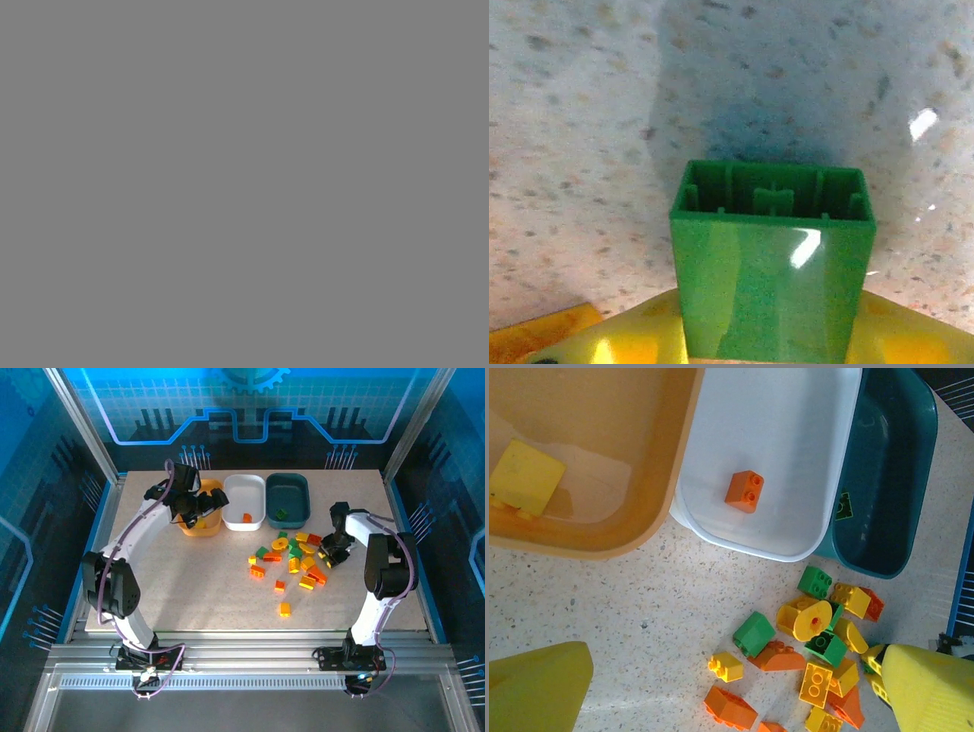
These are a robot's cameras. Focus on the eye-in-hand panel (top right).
Estimate the camera's range to the small green plastic brick at pixel (773, 253). (in m) Just the number.
Answer:
0.069
Find the depth of point (757, 128). (in m) Just the number.
Answer:
0.079
Please report the distance between the lens and point (951, 105). (in m) Just the number.
Answer:
0.071
Compute the depth of point (807, 73) in camera coordinates. (in m) Just the number.
Answer:
0.071
